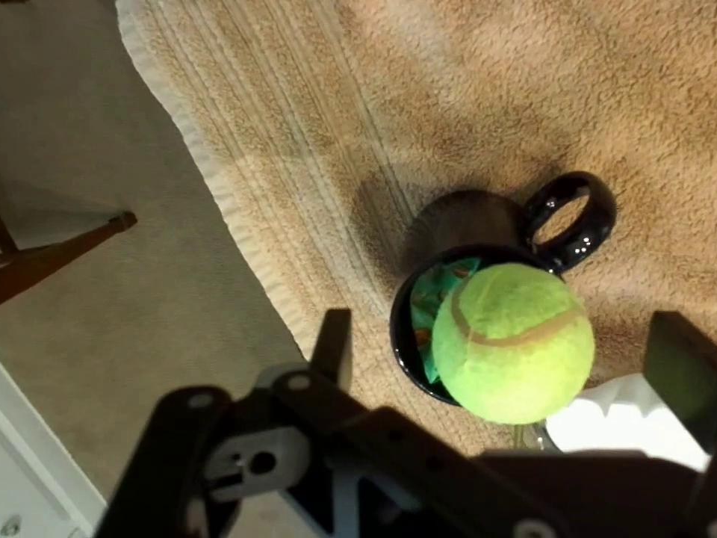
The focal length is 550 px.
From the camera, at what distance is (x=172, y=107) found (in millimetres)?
316

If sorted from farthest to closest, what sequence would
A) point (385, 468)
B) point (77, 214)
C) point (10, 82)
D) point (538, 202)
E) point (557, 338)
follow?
point (77, 214) → point (10, 82) → point (538, 202) → point (557, 338) → point (385, 468)

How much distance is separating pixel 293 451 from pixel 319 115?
0.732 ft

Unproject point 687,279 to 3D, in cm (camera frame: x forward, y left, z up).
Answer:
(29.9, -18.6, -0.6)

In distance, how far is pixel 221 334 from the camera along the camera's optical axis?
1.301 m

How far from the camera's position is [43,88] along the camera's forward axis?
113.9 centimetres

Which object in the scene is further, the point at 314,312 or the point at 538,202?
the point at 314,312

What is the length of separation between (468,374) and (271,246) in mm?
175

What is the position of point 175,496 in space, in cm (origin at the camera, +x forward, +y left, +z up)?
(8.5, 2.8, -3.4)

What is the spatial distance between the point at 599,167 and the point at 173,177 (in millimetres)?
1026

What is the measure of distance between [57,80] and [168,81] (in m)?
0.989

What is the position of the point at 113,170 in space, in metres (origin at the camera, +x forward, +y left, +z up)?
(1.184, 0.509, 0.205)

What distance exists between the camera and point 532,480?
88 mm

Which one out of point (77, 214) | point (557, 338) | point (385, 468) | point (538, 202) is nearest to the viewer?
point (385, 468)

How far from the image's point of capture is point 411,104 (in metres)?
0.293

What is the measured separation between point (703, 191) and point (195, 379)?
1.267 metres

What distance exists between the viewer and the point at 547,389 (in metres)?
0.192

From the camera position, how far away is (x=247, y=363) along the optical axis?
132.2 centimetres

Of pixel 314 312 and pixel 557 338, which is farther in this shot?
pixel 314 312

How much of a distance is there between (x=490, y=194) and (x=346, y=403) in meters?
0.221

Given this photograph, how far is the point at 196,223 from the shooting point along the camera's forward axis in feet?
3.937

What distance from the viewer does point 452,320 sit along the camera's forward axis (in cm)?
20.6
